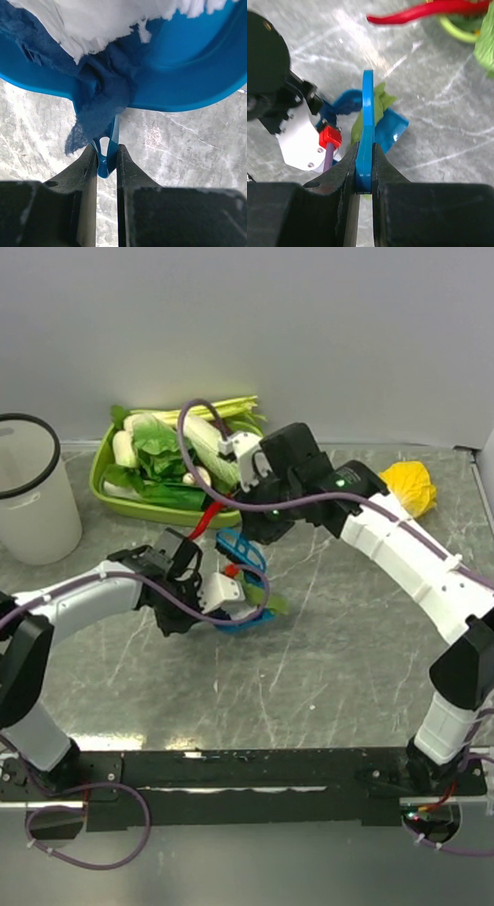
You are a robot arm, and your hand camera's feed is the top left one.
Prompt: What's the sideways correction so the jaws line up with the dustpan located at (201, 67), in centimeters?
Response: It comes to 4.2 centimeters right.

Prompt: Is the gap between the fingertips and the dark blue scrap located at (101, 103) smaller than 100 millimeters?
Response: Yes

